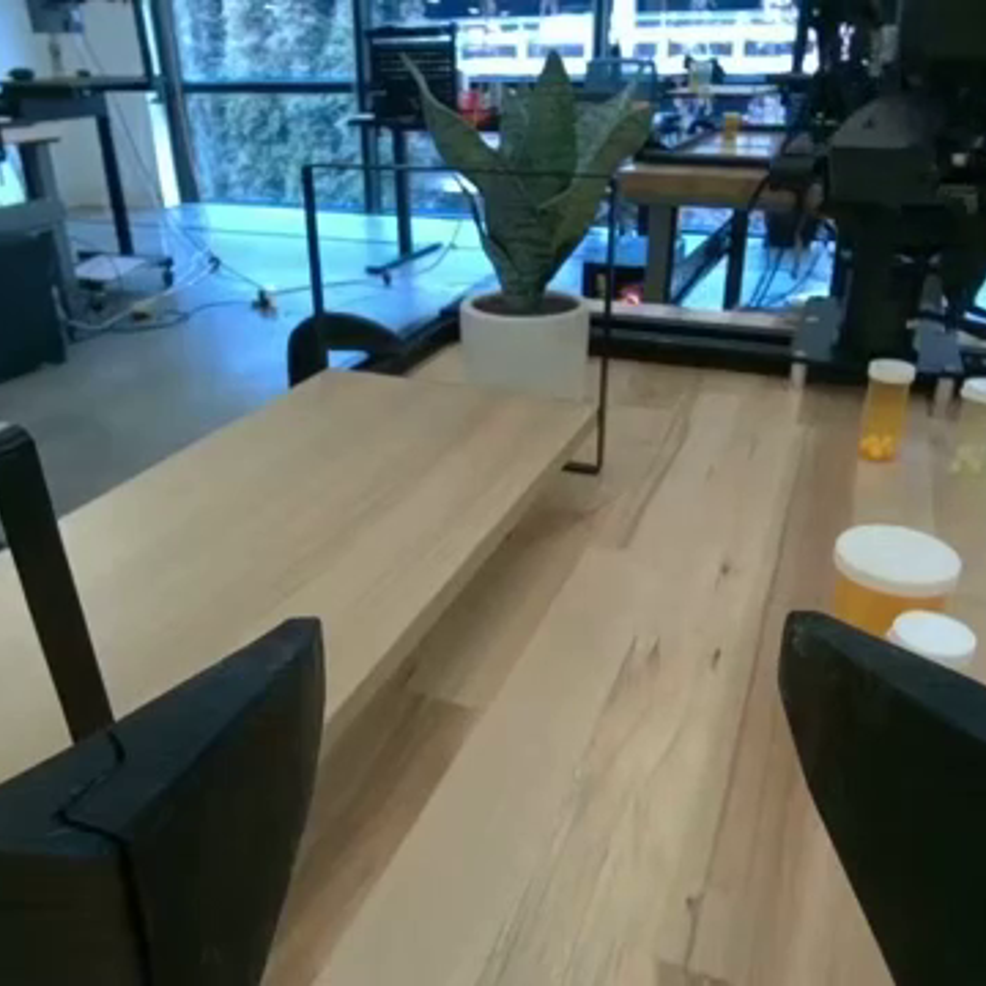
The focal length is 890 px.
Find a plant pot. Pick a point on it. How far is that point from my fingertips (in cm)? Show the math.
Where the fingertips would meet: pixel (554, 656), depth ~ 11.0 cm
Plant pot: pixel (521, 335), depth ~ 61.7 cm
Forward = object depth - fingertip depth = 61.7 - 11.0 = 50.7 cm
Right of the fingertips ~ 2.4 cm
Down from the fingertips ~ -13.4 cm
Total distance = sqrt(forward**2 + right**2 + down**2) = sqrt(50.7**2 + 2.4**2 + (-13.4)**2) = 52.5 cm
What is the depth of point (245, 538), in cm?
40.4
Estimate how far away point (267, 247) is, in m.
4.714
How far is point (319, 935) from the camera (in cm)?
27.3
